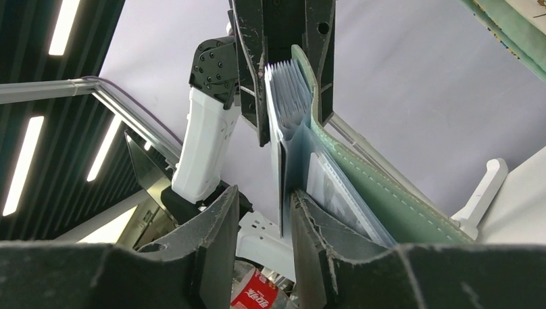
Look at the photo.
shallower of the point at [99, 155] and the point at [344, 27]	the point at [344, 27]
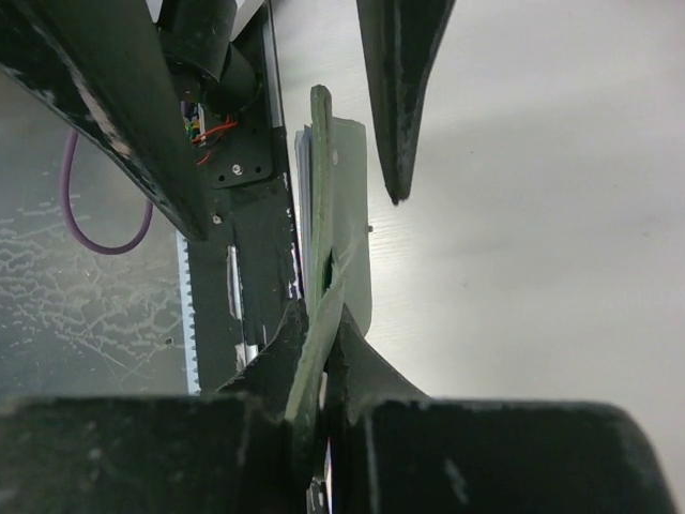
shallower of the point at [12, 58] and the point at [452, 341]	the point at [12, 58]
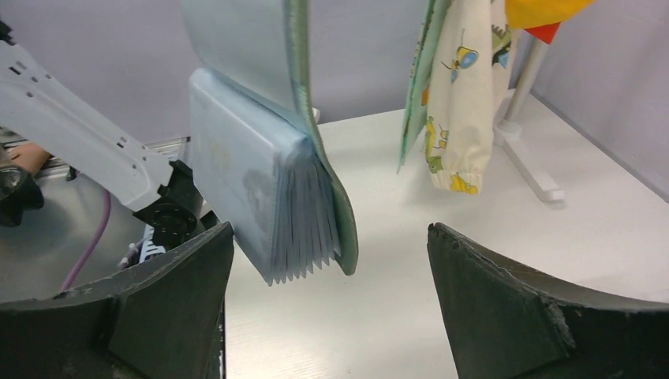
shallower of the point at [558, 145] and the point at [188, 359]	the point at [188, 359]
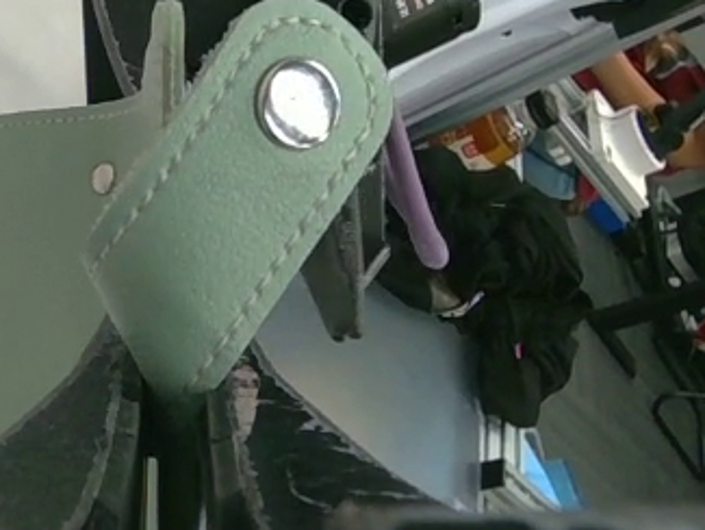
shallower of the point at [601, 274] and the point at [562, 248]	the point at [562, 248]
